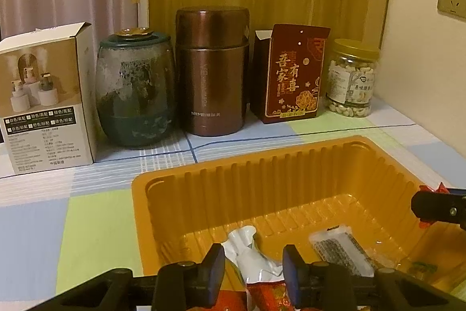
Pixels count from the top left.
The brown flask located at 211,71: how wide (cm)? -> Somewhere near 10.8 centimetres.
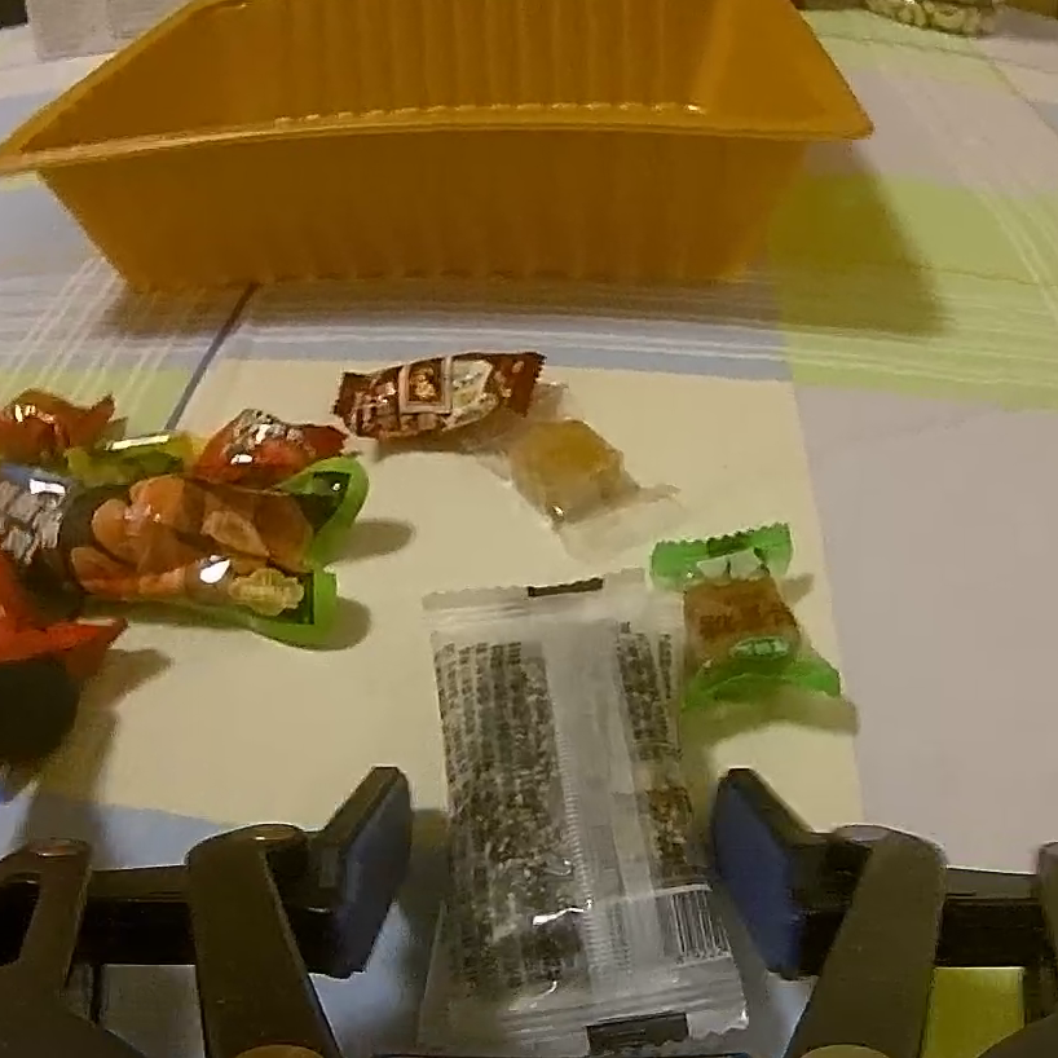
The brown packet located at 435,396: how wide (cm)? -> Somewhere near 2.2 centimetres.
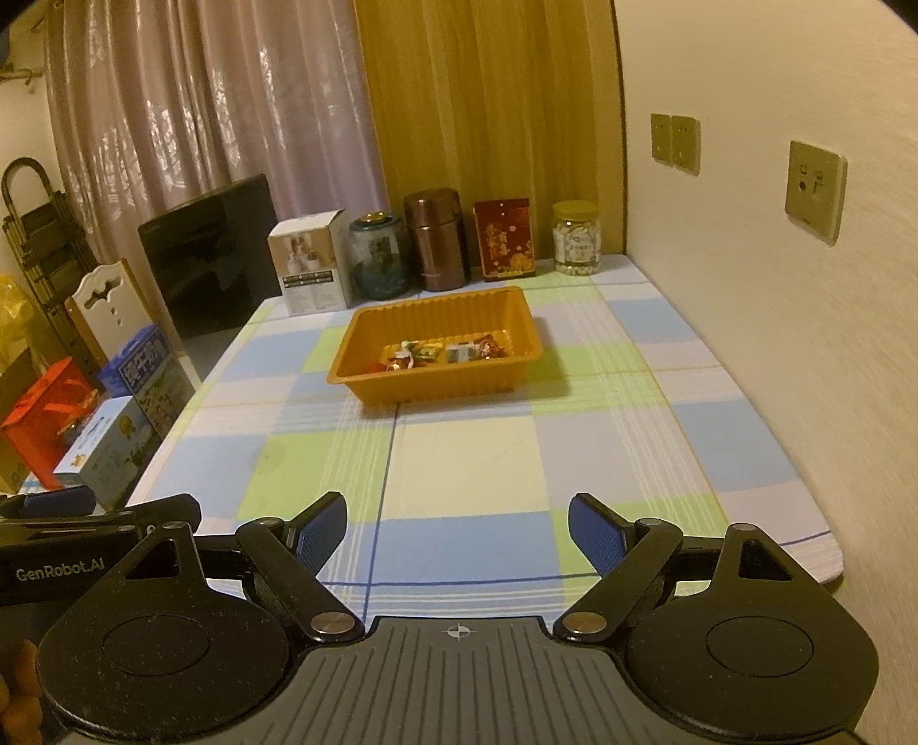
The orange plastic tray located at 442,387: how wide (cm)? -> Somewhere near 27.2 centimetres.
